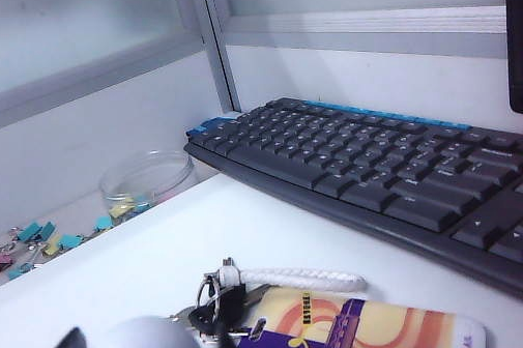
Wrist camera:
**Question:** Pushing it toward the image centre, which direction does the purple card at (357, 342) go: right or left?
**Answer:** Left.

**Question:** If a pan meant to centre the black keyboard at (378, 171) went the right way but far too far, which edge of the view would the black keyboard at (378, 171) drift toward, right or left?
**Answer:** Left.

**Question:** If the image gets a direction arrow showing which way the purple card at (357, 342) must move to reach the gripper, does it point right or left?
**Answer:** Left.

